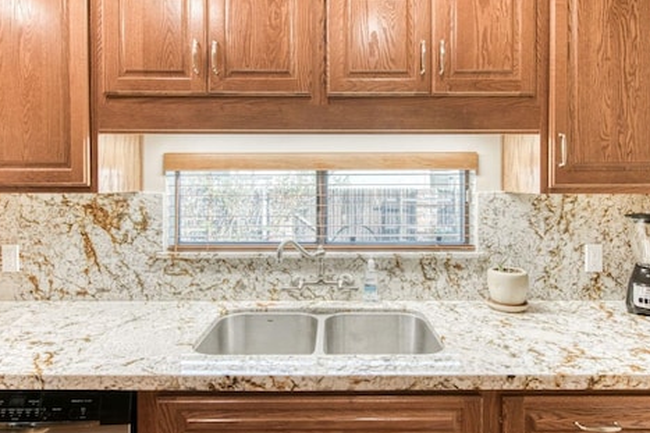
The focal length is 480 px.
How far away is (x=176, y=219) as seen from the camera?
2047mm

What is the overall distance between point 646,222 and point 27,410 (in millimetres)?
2067

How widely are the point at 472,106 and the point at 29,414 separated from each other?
1.57 metres

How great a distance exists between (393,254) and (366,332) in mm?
339

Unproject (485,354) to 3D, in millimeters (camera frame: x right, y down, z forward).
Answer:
(457, 393, 1320)

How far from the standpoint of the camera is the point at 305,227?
203 cm

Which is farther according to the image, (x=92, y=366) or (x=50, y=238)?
(x=50, y=238)

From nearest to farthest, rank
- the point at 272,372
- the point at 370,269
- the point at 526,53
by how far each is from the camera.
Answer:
the point at 272,372 → the point at 526,53 → the point at 370,269

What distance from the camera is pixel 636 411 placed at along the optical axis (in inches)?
46.6

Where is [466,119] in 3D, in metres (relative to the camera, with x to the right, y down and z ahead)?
(0.49, -0.33, 1.60)

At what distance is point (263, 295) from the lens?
200 centimetres

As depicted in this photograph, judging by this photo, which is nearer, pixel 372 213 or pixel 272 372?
pixel 272 372

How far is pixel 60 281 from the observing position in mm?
2018

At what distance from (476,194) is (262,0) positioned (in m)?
1.10

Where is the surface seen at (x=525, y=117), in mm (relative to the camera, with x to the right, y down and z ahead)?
(684, -336, 1585)

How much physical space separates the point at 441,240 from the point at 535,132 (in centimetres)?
61

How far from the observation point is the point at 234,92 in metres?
1.63

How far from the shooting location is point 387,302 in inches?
76.5

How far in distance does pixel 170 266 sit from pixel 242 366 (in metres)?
0.88

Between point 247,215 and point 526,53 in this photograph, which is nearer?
point 526,53

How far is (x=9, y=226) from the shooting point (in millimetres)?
2016

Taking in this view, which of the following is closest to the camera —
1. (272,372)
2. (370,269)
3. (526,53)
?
(272,372)

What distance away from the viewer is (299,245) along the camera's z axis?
1.95m
